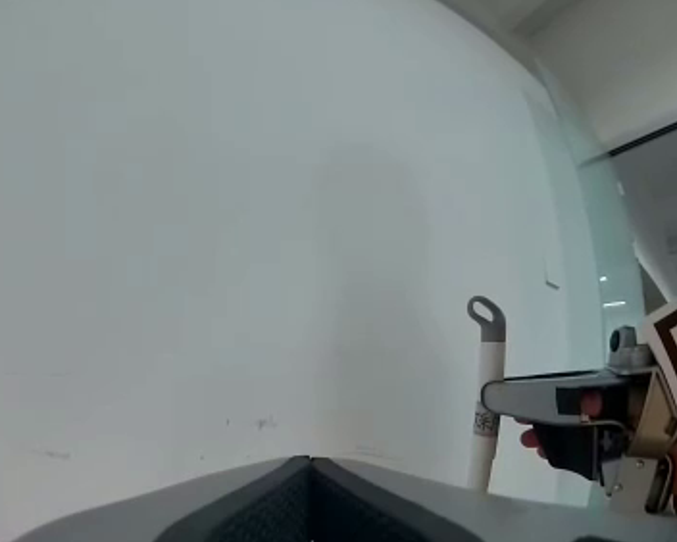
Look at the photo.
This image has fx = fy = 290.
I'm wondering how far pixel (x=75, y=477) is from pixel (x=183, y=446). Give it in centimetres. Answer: about 15.3 cm
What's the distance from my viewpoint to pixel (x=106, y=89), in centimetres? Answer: about 36.1 cm
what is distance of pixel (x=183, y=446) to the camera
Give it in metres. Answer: about 0.293 m
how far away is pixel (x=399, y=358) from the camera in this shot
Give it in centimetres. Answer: about 46.3 cm
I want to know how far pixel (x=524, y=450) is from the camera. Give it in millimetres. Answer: about 563 mm
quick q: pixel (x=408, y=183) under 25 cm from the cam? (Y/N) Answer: N
